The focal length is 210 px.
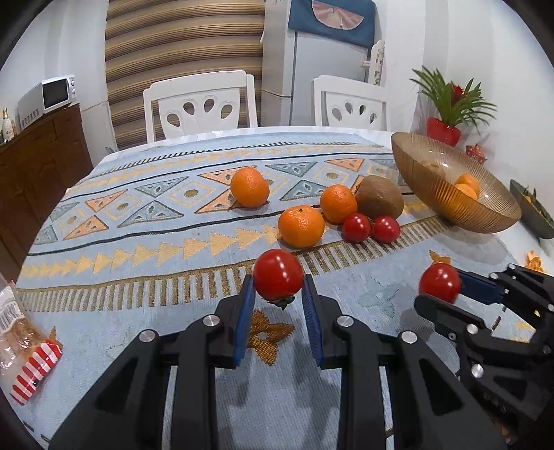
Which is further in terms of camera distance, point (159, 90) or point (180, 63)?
point (180, 63)

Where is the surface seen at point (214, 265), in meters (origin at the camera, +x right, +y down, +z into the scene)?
(-0.054, 0.032, 0.176)

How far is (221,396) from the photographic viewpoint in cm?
9.7

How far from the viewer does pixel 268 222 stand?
0.728 ft

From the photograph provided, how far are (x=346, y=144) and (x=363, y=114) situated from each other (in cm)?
42.3

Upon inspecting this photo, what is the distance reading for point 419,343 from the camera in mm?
57

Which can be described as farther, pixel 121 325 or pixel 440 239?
pixel 440 239

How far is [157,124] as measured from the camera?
567 millimetres

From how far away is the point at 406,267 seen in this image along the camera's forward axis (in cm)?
18.2

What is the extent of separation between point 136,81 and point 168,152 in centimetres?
150.0

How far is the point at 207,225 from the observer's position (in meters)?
0.213

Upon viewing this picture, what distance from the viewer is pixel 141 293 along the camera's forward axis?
0.146 metres

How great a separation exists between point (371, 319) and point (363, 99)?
0.808 meters

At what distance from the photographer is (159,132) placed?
1.926 ft

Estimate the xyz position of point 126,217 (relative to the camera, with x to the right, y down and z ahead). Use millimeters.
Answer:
(-183, -12, 212)

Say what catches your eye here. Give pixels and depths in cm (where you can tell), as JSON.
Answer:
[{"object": "amber bowl", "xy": [447, 204], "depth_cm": 19.8}, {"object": "snack packet", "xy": [24, 343]}, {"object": "dark dish", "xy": [533, 215]}, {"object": "tomato", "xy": [278, 275], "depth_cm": 10.6}]

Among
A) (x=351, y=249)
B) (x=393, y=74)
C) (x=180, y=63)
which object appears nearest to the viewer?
(x=351, y=249)

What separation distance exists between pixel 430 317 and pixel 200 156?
1.207 feet
